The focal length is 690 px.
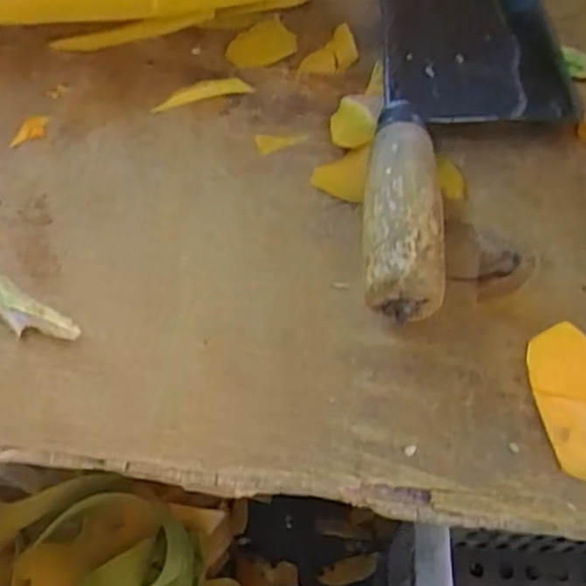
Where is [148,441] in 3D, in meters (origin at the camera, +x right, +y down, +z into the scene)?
(-0.051, 0.053, 0.245)

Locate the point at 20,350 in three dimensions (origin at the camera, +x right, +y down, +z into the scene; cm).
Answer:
(-10.4, 2.2, 26.2)

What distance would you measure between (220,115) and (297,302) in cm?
10.2

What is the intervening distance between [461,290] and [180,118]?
148 mm

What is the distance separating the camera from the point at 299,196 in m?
0.294

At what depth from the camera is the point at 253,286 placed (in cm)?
27.4

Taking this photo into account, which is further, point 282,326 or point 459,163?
point 459,163

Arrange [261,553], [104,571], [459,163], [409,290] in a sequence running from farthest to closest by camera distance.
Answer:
1. [261,553]
2. [104,571]
3. [459,163]
4. [409,290]

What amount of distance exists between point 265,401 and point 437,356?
0.067 meters

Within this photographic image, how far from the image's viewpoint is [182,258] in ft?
0.923

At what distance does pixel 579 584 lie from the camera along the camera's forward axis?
1.731 ft

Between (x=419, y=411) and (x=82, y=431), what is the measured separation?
0.121 metres

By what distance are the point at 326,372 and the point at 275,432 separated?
0.096ft

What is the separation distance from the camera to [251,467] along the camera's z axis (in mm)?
242

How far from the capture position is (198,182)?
29.8 cm

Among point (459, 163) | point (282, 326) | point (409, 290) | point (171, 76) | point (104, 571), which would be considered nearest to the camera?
point (409, 290)

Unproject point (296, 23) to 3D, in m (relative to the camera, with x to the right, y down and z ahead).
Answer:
(0.002, -0.134, 0.341)

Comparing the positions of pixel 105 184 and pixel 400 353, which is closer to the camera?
pixel 400 353

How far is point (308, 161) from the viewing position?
0.991ft

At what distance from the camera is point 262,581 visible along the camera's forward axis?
1.772 feet

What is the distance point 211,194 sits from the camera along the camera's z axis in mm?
296

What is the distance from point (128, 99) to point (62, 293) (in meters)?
0.105

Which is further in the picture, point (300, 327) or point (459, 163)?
point (459, 163)
